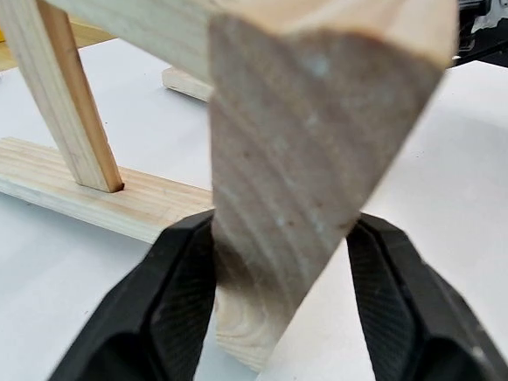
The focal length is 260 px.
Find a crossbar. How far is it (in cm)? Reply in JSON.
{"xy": [68, 110], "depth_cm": 12.6}
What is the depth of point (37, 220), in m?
0.171
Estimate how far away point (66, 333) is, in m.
0.128
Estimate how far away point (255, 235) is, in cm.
7.0
